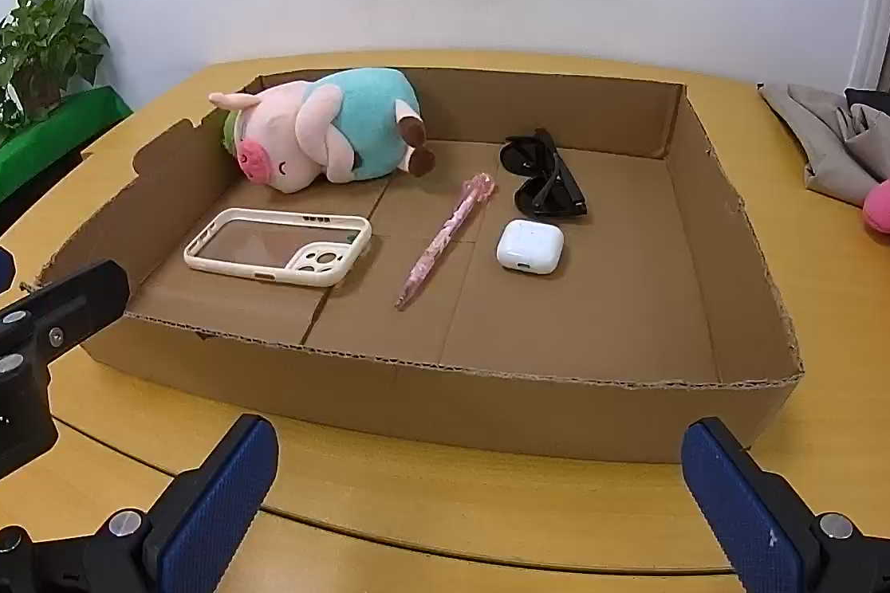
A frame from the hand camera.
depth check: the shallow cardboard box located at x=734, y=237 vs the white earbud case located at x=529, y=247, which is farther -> The white earbud case.
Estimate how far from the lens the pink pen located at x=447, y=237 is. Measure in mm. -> 360 mm.
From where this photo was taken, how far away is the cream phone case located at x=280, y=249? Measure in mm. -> 358 mm.
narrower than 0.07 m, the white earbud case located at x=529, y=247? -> Yes.
